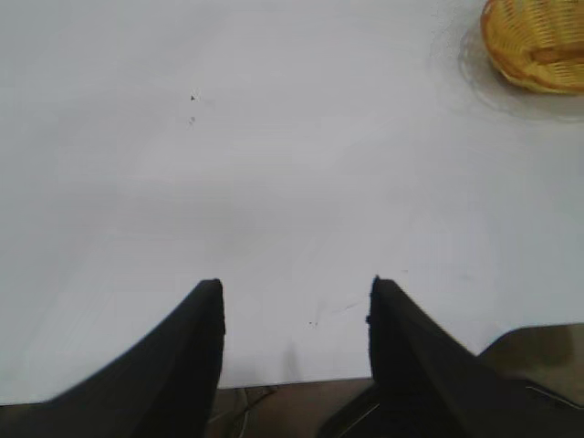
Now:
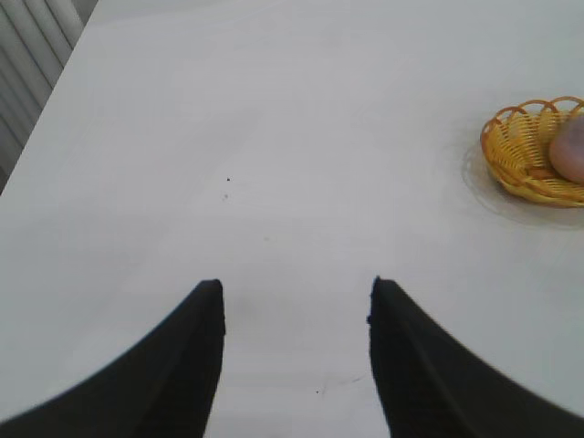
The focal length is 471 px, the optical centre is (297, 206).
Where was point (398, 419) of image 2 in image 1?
on the gripper
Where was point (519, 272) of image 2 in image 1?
[519, 176]
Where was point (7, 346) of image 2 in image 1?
out of view
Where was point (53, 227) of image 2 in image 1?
[5, 171]
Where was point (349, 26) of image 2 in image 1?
out of view
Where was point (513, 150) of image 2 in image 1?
[517, 29]
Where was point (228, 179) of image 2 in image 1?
[192, 97]
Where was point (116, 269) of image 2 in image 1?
[83, 213]
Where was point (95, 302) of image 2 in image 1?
[66, 251]
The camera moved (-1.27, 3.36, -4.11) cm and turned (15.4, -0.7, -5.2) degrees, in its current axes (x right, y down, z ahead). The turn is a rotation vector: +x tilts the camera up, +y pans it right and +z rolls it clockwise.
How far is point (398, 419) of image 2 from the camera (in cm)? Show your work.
Same point in image 1: it moves with the camera, so can't triangulate
Depth by eye ≈ 9.8 cm
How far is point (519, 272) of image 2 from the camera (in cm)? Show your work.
Same point in image 1: (519, 176)
Lens distortion: small
With the camera's turn undone = (519, 176) rotated by (-15.4, 0.7, 5.2) degrees = (528, 326)
Parallax in y = 326 - 272 = 54 px
Pixels from centre = 326 - 206 = 120 px
Depth = (focal length * move down - pixels from centre * move ahead) / parallax = (471 * 3.36 - 120 * (-4.11)) / 54 = (1582.56 - (-493.2)) / 54 = 2075.76 / 54 = 38.4 cm
